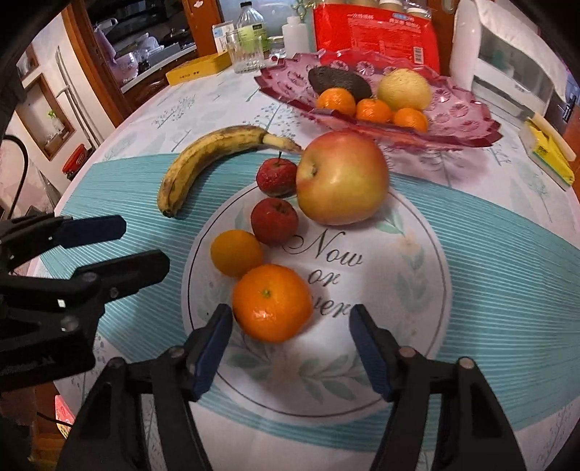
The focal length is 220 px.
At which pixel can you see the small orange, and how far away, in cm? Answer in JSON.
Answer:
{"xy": [236, 252], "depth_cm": 13.3}

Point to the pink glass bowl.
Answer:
[467,120]

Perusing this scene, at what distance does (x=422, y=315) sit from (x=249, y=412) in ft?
0.426

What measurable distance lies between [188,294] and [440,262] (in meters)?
0.192

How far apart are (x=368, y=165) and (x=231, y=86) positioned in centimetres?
38.5

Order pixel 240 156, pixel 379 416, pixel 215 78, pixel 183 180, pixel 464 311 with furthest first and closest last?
pixel 215 78 → pixel 240 156 → pixel 183 180 → pixel 464 311 → pixel 379 416

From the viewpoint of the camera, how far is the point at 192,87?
1.273 ft

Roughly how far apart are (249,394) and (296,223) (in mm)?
117

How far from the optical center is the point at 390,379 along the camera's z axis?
61mm

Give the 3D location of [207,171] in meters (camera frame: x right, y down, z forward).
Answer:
(-0.088, -0.081, 0.212)

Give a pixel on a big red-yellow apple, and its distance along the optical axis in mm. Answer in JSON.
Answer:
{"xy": [342, 178], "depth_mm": 119}

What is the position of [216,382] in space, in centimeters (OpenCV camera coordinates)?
(-4.9, 8.8, 12.1)

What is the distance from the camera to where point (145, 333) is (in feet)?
0.456

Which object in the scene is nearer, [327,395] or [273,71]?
[327,395]

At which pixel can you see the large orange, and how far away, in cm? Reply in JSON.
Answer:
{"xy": [271, 302], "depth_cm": 10.8}

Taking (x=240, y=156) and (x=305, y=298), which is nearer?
(x=305, y=298)

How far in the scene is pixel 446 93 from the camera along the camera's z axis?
19.0 centimetres

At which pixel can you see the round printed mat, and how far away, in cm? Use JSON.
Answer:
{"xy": [409, 315], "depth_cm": 12.8}

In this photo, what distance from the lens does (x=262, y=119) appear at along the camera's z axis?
0.251 meters

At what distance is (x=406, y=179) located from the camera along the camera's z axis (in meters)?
0.180

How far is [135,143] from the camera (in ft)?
0.949

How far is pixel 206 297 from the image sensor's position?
14.9cm
